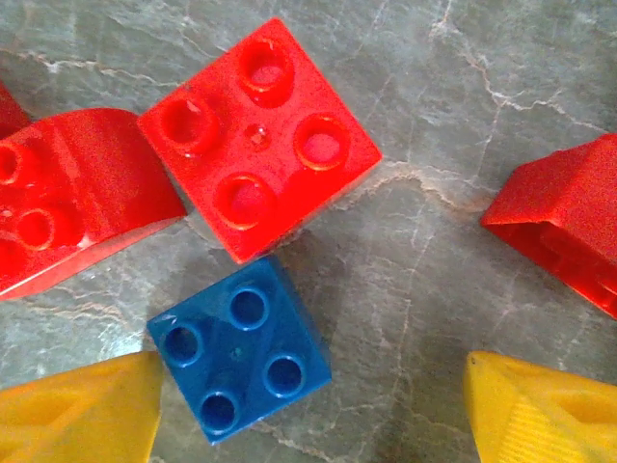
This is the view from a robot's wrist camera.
Q: In image terms, which way, right or left, should the gripper shift to go from the red studded plastic brick at (x=87, y=188) over to the red lego at (x=257, y=137)?
A: Right
Q: Scanning the photo bottom row first and moving up, which gets encountered later, the red lego at (x=257, y=137) or the blue brick at (x=241, y=346)?
A: The red lego
Q: Which way could the blue brick at (x=241, y=346) slide in the image and risk hitting the red studded plastic brick at (x=87, y=188), left or right?
A: Left
Q: To drag a selection box from the center of the red lego at (x=257, y=137) to the center of the blue brick at (x=241, y=346) in top-origin pixel coordinates, would the y displacement be negative or positive?
A: Positive
